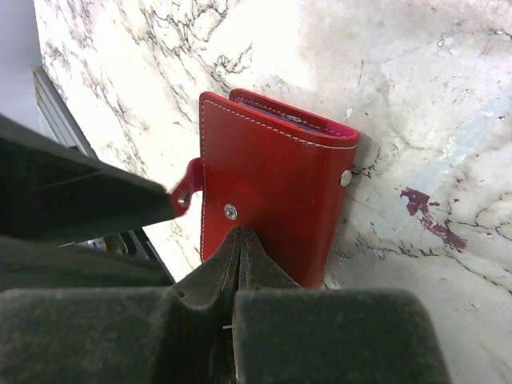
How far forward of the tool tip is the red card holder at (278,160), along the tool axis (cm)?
Approx. 0.6 cm
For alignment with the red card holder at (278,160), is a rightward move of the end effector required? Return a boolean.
True
